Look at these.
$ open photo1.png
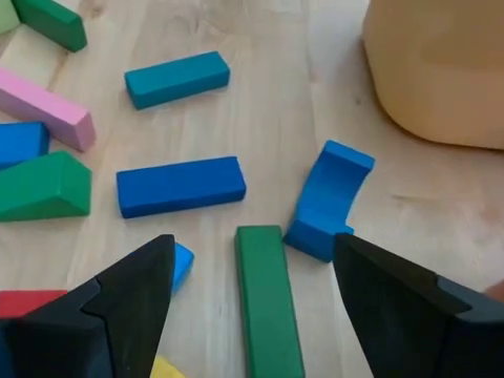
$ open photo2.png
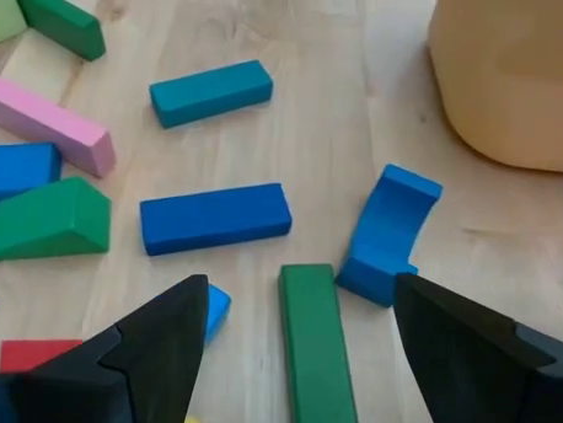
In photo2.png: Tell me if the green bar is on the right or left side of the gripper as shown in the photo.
Left

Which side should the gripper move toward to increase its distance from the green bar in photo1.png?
Right

